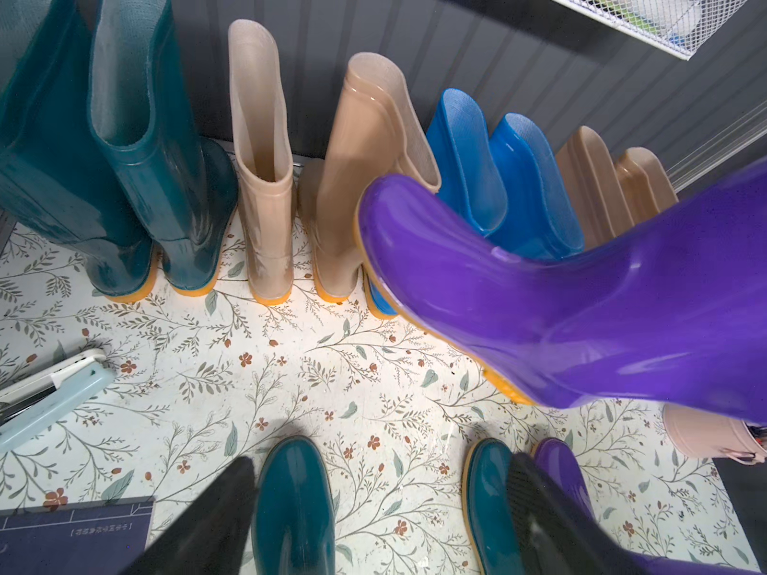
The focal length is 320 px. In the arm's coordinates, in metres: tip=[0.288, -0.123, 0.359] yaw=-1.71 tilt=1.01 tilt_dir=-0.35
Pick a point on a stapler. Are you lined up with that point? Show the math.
Stapler: at (43, 394)
Spot straight below the gripper: (293, 475)
Error right in the picture ≈ -0.252 m
Error up in the picture ≈ 0.067 m
Picture right, in the arm's axes = (cos(yaw), sin(yaw)) = (cos(-1.71), sin(-1.71)) = (-0.139, -0.990)
Picture up, in the arm's axes = (-sin(yaw), cos(yaw)) = (0.990, -0.139)
Move = error right × picture right + error up × picture up = -0.252 × (-0.139, -0.990) + 0.067 × (0.990, -0.139) = (0.101, 0.240) m
Goal = tip + move = (0.288, -0.123) + (0.101, 0.240) = (0.389, 0.117) m
Distance to move = √(0.101² + 0.240²) = 0.260 m
Lined up (within 0.02 m)? 0.260 ≥ 0.02, so no
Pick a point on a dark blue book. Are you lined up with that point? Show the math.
Dark blue book: at (33, 537)
Spot straight below the gripper: (293, 475)
Error right in the picture ≈ -0.223 m
Error up in the picture ≈ -0.046 m
Picture right, in the arm's axes = (cos(yaw), sin(yaw)) = (cos(-1.71), sin(-1.71)) = (-0.139, -0.990)
Picture up, in the arm's axes = (-sin(yaw), cos(yaw)) = (0.990, -0.139)
Move = error right × picture right + error up × picture up = -0.223 × (-0.139, -0.990) + (-0.046) × (0.990, -0.139) = (-0.015, 0.227) m
Goal = tip + move = (0.288, -0.123) + (-0.015, 0.227) = (0.273, 0.104) m
Distance to move = √((-0.015)² + 0.227²) = 0.227 m
Lined up (within 0.02 m)? 0.227 ≥ 0.02, so no
